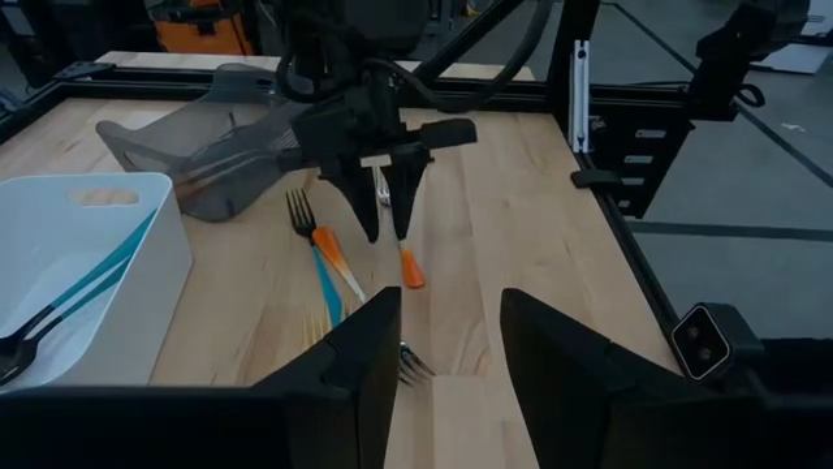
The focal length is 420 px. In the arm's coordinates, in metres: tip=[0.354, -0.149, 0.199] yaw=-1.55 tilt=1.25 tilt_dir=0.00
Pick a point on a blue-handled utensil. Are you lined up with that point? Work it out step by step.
Blue-handled utensil: pixel (24, 353)
Where the gripper would land if lowered vertically: below the picture
Gap right in the picture ~ -0.275 m
Gap up in the picture ~ 0.104 m
Picture right, in the arm's axes = (cos(yaw), sin(yaw)) = (cos(-1.55), sin(-1.55)) = (0.021, -1.000)
Picture up, in the arm's axes = (-sin(yaw), cos(yaw)) = (1.000, 0.021)
Move = gap right * picture right + gap up * picture up = -0.275 * (0.021, -1.000) + 0.104 * (1.000, 0.021) = (0.098, 0.277) m
Target = tip + move = (0.354, -0.149) + (0.098, 0.277) = (0.452, 0.128) m
Distance to move = sqrt(0.098**2 + 0.277**2) = 0.294 m
Lined up (within 0.02 m)? 0.294 >= 0.02, so no
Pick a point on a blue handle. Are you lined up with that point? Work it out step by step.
Blue handle: pixel (331, 293)
Where the gripper would land if lowered vertically: below the picture
Gap right in the picture ~ -0.074 m
Gap up in the picture ~ 0.184 m
Picture right, in the arm's axes = (cos(yaw), sin(yaw)) = (cos(-1.55), sin(-1.55)) = (0.021, -1.000)
Picture up, in the arm's axes = (-sin(yaw), cos(yaw)) = (1.000, 0.021)
Move = gap right * picture right + gap up * picture up = -0.074 * (0.021, -1.000) + 0.184 * (1.000, 0.021) = (0.182, 0.078) m
Target = tip + move = (0.354, -0.149) + (0.182, 0.078) = (0.536, -0.071) m
Distance to move = sqrt(0.182**2 + 0.078**2) = 0.198 m
Lined up (within 0.02 m)? 0.198 >= 0.02, so no
